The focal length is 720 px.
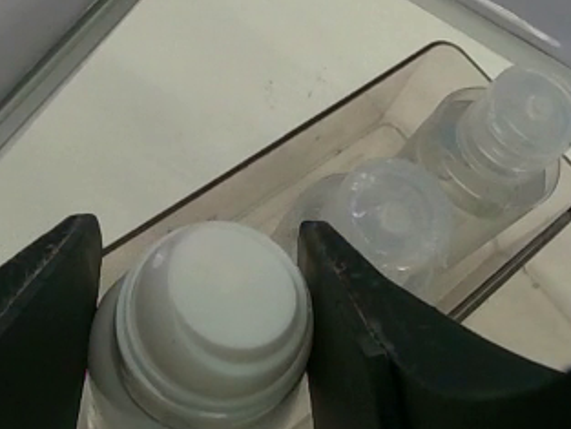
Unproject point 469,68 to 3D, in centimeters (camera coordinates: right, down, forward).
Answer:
(7.1, -5.7, 28.0)

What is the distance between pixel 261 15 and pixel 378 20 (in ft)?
0.201

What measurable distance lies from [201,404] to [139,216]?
6.99 inches

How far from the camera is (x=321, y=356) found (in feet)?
0.378

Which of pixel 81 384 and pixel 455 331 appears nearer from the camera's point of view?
pixel 455 331

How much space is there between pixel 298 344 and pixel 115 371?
3.0 cm

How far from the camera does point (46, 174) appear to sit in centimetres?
27.8

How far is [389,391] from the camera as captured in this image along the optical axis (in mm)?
72

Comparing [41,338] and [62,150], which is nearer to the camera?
[41,338]

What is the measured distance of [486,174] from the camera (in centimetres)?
20.3

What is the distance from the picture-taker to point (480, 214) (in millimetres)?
216

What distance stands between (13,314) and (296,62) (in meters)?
0.258

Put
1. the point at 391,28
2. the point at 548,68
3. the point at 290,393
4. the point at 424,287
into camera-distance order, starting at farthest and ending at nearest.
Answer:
the point at 548,68, the point at 391,28, the point at 424,287, the point at 290,393

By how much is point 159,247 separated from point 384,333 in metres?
0.043

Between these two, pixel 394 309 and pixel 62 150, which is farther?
pixel 62 150

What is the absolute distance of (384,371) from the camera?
0.077 metres

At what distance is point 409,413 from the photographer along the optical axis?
2.55 inches

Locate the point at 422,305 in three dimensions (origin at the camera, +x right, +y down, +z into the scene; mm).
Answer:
(19, 12, 102)

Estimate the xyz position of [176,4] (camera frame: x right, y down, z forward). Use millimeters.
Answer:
(-52, -99, 328)

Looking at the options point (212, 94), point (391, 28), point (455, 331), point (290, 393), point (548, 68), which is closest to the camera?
point (455, 331)

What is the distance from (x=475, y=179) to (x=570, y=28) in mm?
222

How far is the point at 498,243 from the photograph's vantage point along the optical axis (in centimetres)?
26.8

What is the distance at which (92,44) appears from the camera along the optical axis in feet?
1.027
